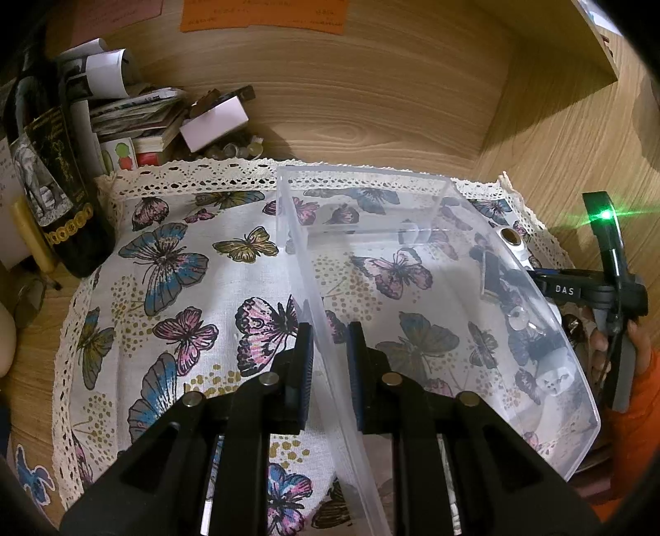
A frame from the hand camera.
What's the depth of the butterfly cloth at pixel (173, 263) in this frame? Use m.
0.181 m
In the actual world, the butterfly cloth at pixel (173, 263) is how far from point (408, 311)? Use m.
0.198 m
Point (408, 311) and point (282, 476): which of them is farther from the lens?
point (408, 311)
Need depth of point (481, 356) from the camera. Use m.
0.178 m
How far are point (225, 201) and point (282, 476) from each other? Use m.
0.240 m
